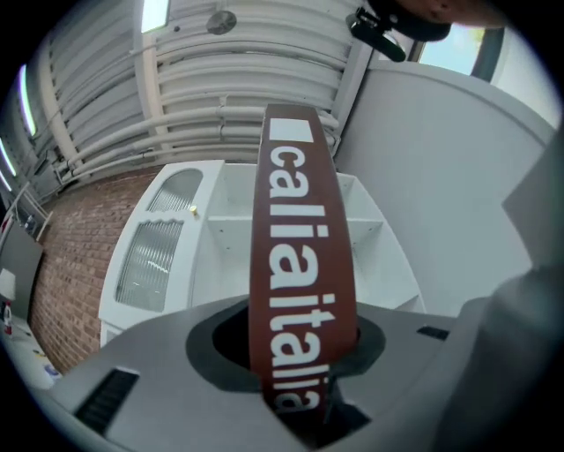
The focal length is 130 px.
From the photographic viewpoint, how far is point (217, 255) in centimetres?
45.0

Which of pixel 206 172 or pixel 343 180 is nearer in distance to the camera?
pixel 206 172

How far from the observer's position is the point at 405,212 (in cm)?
64.2

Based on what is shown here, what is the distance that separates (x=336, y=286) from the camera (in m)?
0.060

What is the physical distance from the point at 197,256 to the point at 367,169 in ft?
4.023

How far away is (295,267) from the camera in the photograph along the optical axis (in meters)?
0.063

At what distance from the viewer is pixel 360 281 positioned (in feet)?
1.866

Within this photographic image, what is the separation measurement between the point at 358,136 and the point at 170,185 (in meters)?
1.395

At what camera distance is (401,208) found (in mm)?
672

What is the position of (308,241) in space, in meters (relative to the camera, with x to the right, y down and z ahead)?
(0.014, 0.008, 0.067)

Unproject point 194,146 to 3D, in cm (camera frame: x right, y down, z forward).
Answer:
(-80.0, -72.6, 97.9)

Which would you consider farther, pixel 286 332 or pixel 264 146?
pixel 264 146

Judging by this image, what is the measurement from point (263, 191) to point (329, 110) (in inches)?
64.54

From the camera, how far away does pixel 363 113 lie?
83.4 centimetres

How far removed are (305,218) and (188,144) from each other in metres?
1.458

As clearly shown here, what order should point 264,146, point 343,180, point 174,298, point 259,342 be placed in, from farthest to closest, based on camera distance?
point 343,180, point 174,298, point 264,146, point 259,342

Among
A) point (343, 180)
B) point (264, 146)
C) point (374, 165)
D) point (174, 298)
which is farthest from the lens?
point (374, 165)

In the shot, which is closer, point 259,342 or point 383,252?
point 259,342

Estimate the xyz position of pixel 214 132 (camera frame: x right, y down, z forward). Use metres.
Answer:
(-0.535, -0.744, 0.863)

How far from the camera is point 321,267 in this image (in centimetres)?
6.3

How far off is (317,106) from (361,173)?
826 millimetres

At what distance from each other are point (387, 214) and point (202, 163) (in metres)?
1.132

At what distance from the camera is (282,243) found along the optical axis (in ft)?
0.215
